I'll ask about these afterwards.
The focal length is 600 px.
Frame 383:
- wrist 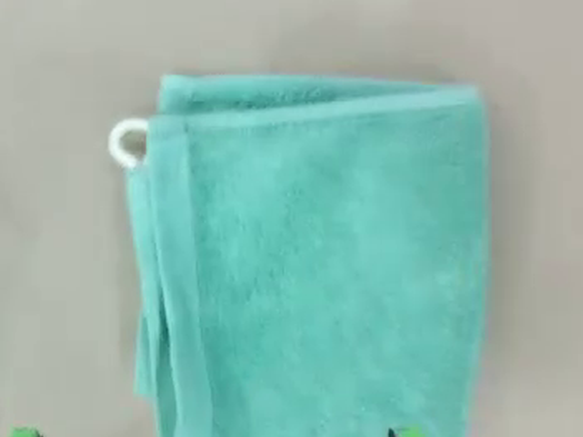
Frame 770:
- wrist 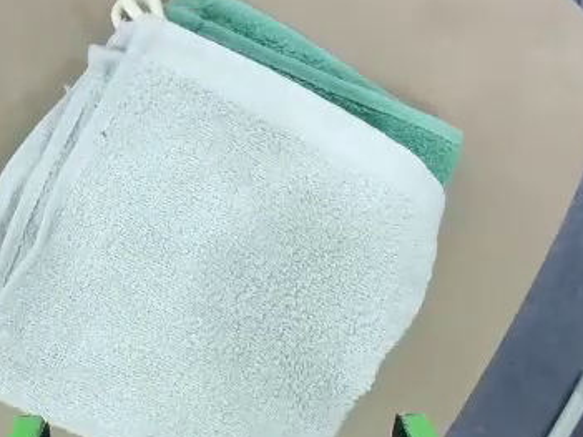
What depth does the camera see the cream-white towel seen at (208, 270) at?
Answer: 24.1 centimeters.
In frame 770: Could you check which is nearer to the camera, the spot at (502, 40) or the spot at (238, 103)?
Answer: The spot at (238, 103).
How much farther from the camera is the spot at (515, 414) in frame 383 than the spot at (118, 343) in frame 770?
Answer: 6.6 centimeters.
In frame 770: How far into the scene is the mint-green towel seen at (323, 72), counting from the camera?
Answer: 30.4 centimeters.
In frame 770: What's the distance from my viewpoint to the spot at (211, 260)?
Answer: 24.1 centimeters.
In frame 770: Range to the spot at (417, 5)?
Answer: 31.9 centimeters.
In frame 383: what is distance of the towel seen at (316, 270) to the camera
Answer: 30.7 centimeters.
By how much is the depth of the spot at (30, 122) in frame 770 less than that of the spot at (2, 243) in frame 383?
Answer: 4.9 centimeters.
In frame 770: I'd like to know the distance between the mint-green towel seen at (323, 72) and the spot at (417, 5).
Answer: 7.2 centimeters.
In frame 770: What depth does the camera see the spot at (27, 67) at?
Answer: 28.0 centimeters.
